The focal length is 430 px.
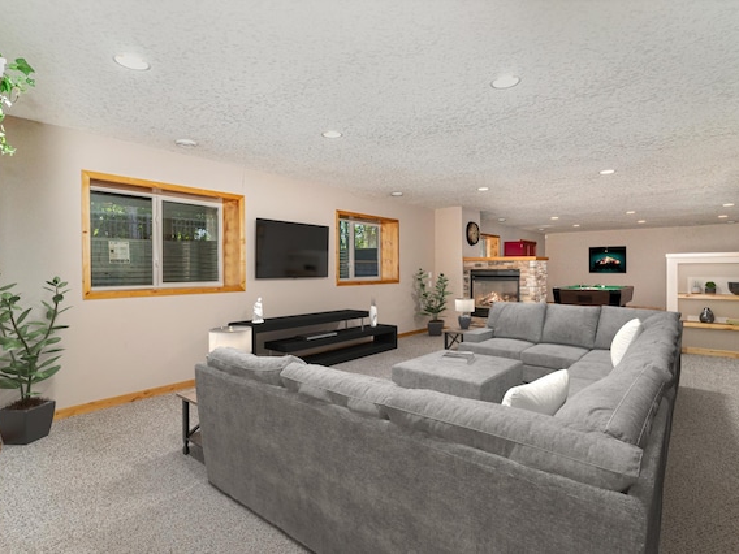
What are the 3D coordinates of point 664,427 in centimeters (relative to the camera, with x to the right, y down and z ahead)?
(103, 53, 146)

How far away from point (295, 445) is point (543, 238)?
13579 mm

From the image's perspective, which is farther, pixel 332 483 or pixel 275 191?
pixel 275 191

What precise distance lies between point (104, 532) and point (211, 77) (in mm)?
2537

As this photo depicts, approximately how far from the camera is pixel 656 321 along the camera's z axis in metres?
3.84

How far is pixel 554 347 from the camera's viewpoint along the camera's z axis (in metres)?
4.37

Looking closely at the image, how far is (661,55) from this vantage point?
7.49 feet

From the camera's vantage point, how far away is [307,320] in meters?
5.27

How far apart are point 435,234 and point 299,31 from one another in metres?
6.32

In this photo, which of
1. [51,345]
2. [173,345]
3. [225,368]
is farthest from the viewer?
[173,345]

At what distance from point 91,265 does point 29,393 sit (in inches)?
50.0

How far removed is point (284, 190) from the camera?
5.45 meters

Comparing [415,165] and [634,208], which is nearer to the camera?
[415,165]

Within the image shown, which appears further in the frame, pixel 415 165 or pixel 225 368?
pixel 415 165

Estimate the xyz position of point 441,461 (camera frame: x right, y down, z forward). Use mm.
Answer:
(227, 577, 1331)

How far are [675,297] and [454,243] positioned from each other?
353cm

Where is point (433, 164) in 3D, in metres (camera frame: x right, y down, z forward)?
(0.73, -1.27, 4.79)

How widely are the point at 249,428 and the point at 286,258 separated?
3.55 m

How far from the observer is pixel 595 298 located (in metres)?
8.82

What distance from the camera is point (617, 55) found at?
2.30 m

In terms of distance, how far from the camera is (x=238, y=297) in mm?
5010

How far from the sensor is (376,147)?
4.14 meters

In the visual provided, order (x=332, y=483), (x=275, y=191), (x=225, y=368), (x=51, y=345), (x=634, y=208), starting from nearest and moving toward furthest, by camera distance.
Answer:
(x=332, y=483) → (x=225, y=368) → (x=51, y=345) → (x=275, y=191) → (x=634, y=208)
